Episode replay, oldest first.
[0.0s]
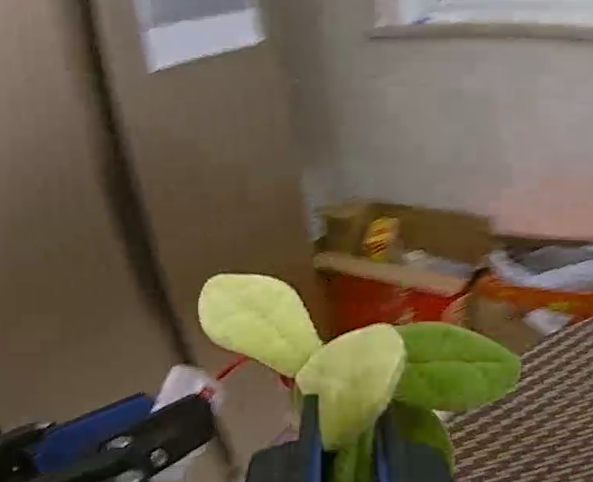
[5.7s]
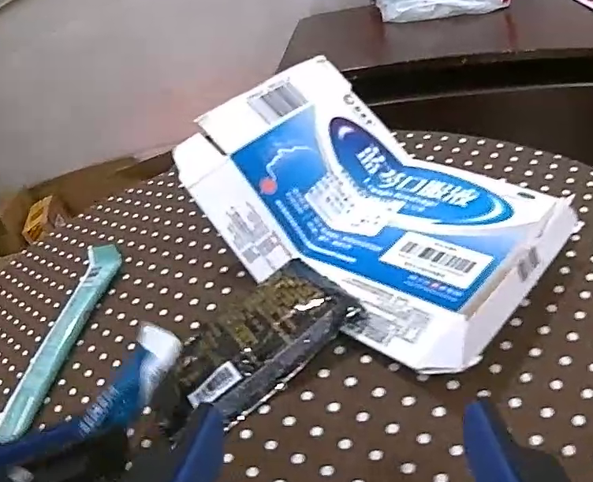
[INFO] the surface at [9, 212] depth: 45.1 inches
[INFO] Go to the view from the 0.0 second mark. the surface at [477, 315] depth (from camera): 42.6 inches
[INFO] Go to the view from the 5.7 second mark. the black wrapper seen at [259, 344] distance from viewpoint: 7.3 inches
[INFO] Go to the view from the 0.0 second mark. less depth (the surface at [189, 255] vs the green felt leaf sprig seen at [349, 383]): the green felt leaf sprig seen at [349, 383]
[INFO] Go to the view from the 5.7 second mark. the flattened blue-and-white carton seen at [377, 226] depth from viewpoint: 9.0 inches
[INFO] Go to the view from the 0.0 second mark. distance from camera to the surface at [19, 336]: 24.9 inches
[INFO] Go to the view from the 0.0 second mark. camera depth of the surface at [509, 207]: 47.9 inches
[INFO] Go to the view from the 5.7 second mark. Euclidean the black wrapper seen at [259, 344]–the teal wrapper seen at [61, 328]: 4.9 inches
